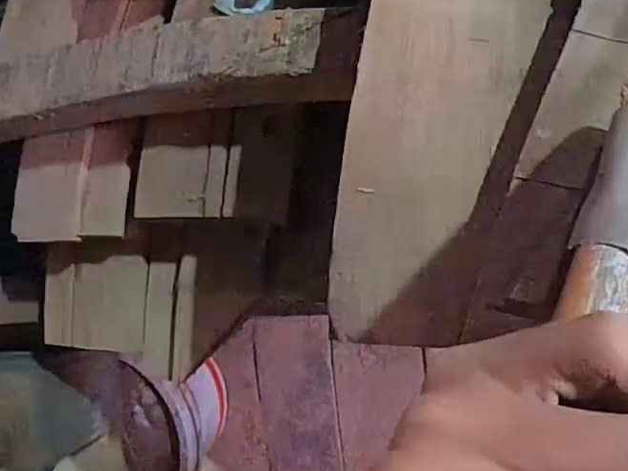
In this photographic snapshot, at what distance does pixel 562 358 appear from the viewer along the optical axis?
0.12 meters

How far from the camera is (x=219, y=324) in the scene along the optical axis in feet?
1.53

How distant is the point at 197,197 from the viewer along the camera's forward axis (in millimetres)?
413

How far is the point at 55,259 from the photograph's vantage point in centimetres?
49.3

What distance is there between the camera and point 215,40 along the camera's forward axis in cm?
35.0

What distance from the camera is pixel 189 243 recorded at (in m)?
0.47

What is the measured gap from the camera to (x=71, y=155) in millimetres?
433

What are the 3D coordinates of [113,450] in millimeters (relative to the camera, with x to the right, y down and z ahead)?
(-294, 264, 743)

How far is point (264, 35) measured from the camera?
0.34 meters

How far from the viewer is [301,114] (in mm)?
461
